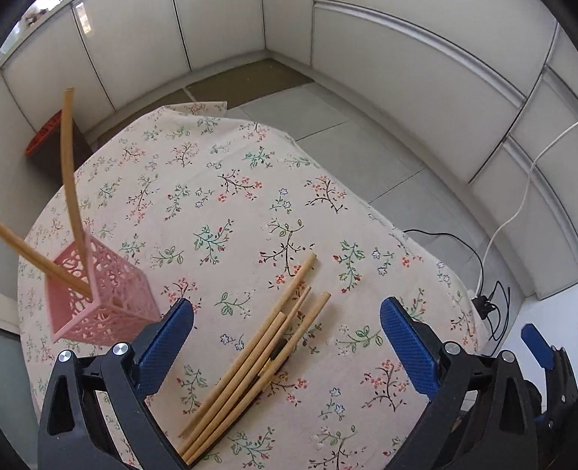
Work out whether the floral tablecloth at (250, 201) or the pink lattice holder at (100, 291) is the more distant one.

the floral tablecloth

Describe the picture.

A gripper reaches over a table with a floral cloth, where several thin wooden sticks lie near a pink holder with more sticks in it.

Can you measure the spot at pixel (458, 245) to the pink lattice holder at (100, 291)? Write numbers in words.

seventy-two centimetres

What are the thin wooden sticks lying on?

The thin wooden sticks are lying on a floral tablecloth.

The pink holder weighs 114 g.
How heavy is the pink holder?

The pink holder weighs 114 g.

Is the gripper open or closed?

It is open.

